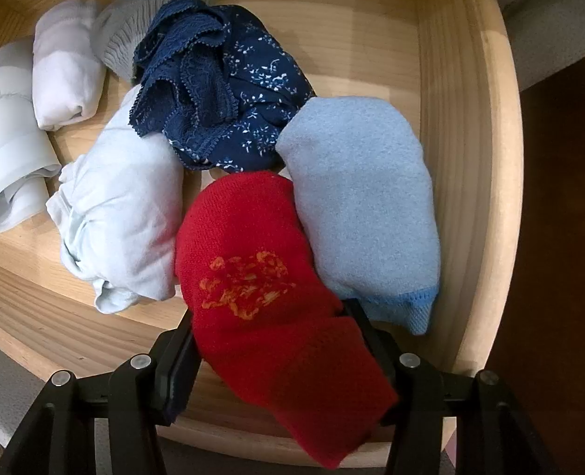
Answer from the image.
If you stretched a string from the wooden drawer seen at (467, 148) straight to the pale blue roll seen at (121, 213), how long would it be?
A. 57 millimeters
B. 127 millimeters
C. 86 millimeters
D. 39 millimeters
B

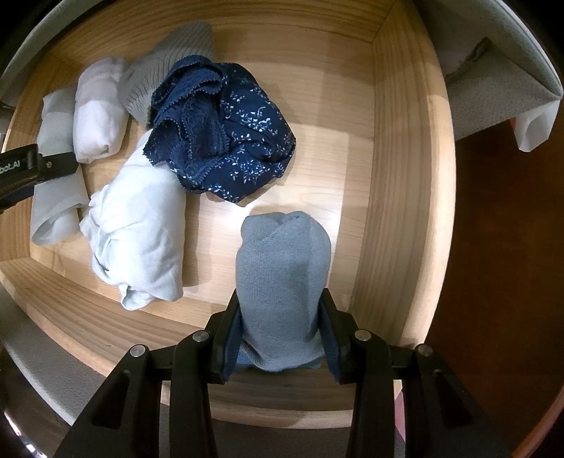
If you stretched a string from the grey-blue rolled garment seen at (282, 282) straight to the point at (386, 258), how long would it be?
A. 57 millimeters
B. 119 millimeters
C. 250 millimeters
A

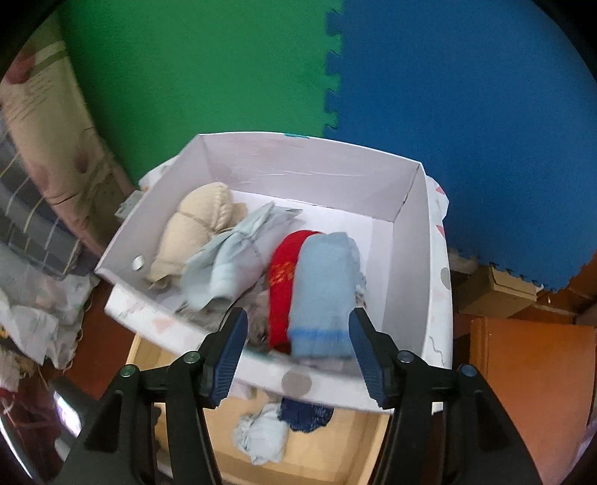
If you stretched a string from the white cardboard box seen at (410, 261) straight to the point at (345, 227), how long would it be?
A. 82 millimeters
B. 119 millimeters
B

